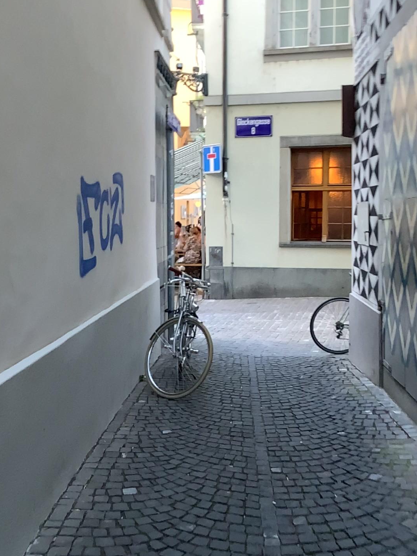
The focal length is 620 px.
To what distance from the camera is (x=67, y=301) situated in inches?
133

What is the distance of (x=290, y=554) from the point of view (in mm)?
2634

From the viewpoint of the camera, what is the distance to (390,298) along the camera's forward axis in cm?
492

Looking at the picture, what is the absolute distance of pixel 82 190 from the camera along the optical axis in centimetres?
368

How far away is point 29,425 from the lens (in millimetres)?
2637

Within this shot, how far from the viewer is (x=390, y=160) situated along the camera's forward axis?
4.91m

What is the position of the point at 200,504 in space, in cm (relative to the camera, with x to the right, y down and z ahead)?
(-4, 111, 309)

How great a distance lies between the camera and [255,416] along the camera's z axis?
4542 mm

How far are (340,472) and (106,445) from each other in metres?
1.40

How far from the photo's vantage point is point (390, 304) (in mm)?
4937

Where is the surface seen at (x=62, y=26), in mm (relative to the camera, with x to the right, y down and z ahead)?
(-756, -1303, 3203)

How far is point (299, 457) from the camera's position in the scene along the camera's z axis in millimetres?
3734

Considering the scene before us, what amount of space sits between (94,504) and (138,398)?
6.33ft

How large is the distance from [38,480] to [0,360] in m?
0.68

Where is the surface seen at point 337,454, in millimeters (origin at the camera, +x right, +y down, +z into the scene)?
(778, 1059, 3751)

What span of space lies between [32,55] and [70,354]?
59.2 inches
